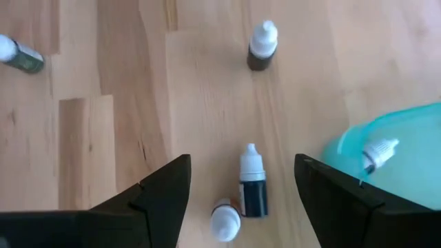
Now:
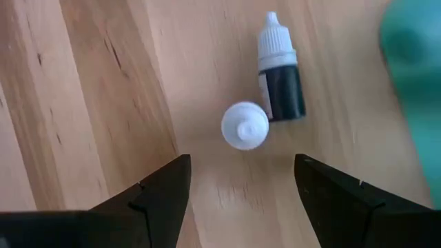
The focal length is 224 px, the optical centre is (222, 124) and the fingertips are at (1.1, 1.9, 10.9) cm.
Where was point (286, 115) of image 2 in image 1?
[255, 214]
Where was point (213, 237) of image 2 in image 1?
out of view
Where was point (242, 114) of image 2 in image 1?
[223, 219]
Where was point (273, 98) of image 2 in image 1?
[247, 202]
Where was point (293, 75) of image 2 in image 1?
[261, 187]
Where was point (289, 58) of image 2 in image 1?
[259, 176]
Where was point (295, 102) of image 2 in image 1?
[261, 206]
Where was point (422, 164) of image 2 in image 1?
out of view
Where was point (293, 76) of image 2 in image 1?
[262, 188]
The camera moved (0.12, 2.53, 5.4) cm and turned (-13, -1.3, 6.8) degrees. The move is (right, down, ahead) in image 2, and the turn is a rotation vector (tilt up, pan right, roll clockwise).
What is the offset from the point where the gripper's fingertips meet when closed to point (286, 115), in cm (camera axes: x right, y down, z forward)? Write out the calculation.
Match in image 1: (255, 214)
Lens distortion: small
Without the rotation = (255, 214) rotated by (13, 1.3, -6.8) degrees = (265, 155)
Disparity in y = 155 - 115 = 40 px
Pixels from centre = 155 - 124 = 31 px
Depth = (focal length · move down - pixels from centre · move ahead) / disparity = (224 · 2.53 - 31 · 5.4) / 40 = (566.72 - 167.4) / 40 = 399.32 / 40 = 10.0 cm
Right of the camera = (x - centre x) · depth / focal length = (286 - 222) · 10.0 / 224 = 2.9 cm
Down from the camera = (y - centre y) · depth / focal length = (115 - 124) · 10.0 / 224 = -0.4 cm
Offset = (right, down, depth) - fingertips = (2.9, -0.4, 10.0) - (1.1, 1.9, 10.9) = (1.8, -2.3, -0.9) cm
Would the fingertips close on that exact spot? no
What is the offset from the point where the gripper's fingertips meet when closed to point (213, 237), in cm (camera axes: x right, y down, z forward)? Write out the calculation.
Match in image 1: out of view, so can't triangulate
Estimated depth ≈ 12.0 cm
Right of the camera = (x - centre x) · depth / focal length = (213 - 222) · 12.0 / 224 = -0.5 cm
Down from the camera = (y - centre y) · depth / focal length = (237 - 124) · 12.0 / 224 = 6.1 cm
Offset = (right, down, depth) - fingertips = (-0.5, 6.1, 12.0) - (1.1, 1.9, 10.9) = (-1.6, 4.2, 1.1) cm
Would the fingertips close on that exact spot? no
